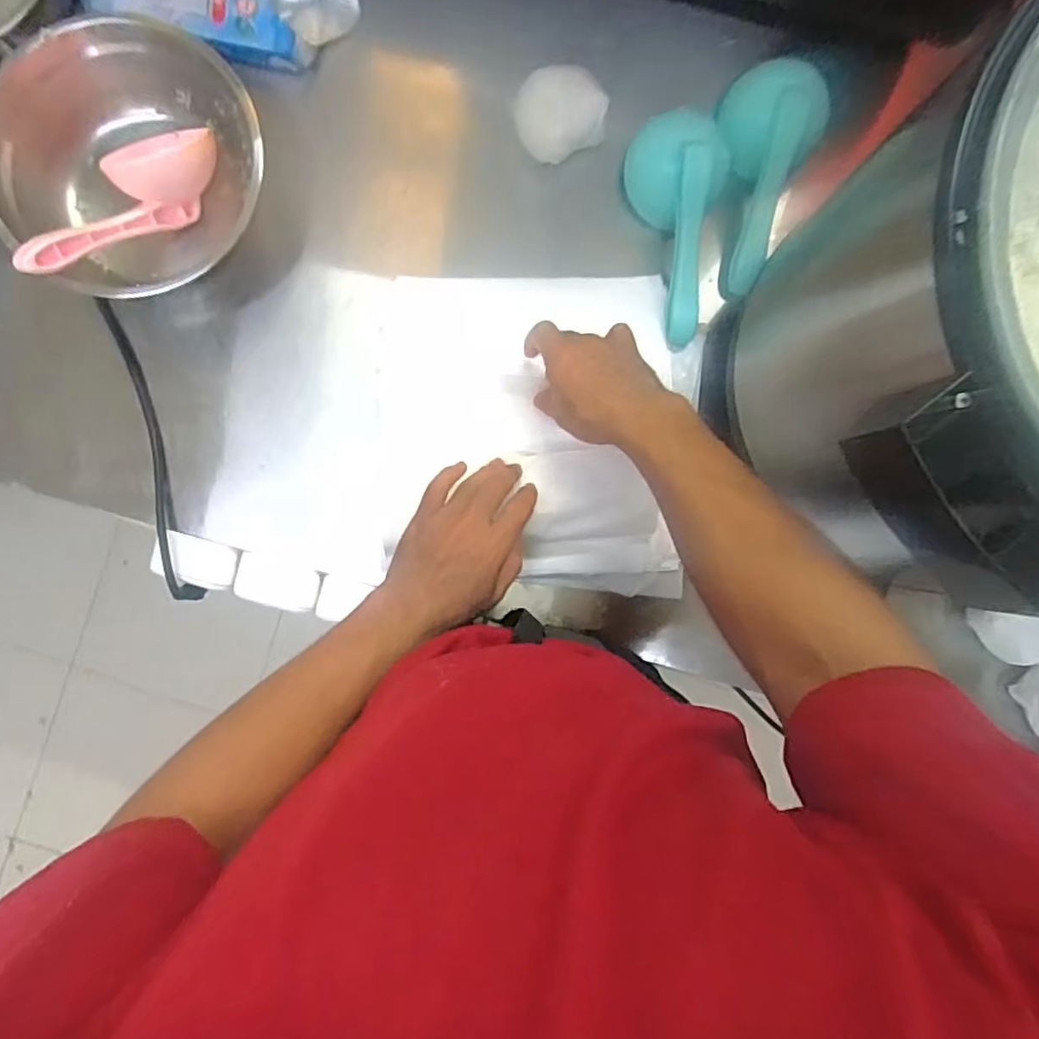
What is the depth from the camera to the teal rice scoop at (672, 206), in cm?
58.1
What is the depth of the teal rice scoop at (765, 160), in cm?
58.9
